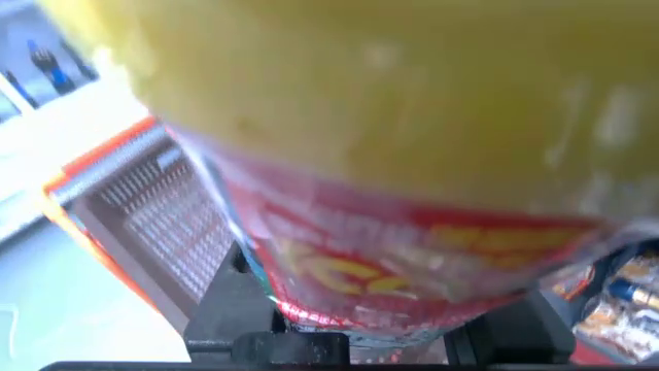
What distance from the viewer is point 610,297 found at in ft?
1.950

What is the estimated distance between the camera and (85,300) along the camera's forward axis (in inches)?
48.75

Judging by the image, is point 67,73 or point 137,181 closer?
point 137,181

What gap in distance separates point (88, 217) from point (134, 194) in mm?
98

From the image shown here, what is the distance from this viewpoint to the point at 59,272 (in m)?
1.316

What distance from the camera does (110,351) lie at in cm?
112.3

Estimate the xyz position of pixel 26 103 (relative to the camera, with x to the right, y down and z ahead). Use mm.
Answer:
(-1040, -278, 1173)

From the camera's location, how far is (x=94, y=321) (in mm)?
1191

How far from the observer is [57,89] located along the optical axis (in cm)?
124.7

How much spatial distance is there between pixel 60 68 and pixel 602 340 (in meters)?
1.746

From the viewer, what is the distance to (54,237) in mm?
1409

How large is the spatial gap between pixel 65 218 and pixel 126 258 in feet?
0.334

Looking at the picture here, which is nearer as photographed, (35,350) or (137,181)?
(137,181)

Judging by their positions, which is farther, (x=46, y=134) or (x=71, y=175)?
(x=46, y=134)

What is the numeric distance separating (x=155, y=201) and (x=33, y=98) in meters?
1.023

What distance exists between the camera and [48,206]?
0.464 m

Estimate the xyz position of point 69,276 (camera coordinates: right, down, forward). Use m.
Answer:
(-0.994, 0.349, 1.299)
